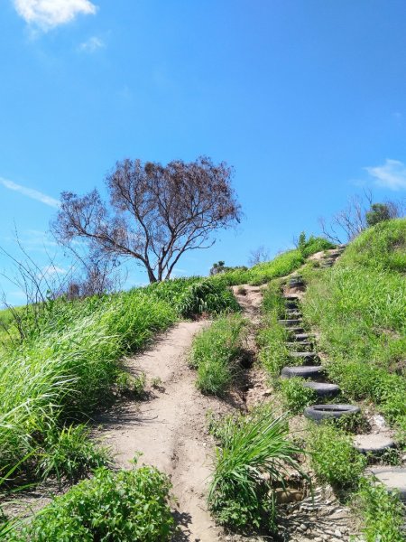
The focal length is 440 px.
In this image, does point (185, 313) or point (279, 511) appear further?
point (185, 313)

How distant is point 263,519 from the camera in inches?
150

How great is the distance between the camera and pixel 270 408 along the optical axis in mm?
5195

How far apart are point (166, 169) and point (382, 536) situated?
22.0m

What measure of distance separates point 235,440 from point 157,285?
367 inches

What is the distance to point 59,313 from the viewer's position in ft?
25.9

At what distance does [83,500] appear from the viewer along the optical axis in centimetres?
294

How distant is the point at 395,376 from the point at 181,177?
63.3 ft

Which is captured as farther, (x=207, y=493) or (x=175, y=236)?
(x=175, y=236)

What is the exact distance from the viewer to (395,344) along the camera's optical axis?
641 centimetres

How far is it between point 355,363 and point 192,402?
236cm

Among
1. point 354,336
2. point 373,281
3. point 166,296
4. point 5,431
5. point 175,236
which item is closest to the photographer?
point 5,431

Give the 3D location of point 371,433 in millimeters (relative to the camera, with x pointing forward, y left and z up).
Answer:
(5199, -1977, -1903)

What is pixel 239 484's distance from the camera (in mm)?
3787

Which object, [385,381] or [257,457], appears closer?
[257,457]

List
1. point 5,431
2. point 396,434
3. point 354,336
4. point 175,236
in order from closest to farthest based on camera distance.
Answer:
point 5,431 → point 396,434 → point 354,336 → point 175,236

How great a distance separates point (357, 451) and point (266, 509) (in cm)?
130

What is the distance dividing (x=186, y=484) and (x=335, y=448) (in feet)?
4.90

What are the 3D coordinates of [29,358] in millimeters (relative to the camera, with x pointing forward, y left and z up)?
(5133, 2015, -1010)

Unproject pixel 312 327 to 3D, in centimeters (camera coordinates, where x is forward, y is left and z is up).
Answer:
(862, -214, -110)

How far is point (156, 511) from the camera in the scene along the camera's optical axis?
320cm

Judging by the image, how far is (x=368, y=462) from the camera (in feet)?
15.1

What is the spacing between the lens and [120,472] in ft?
10.9
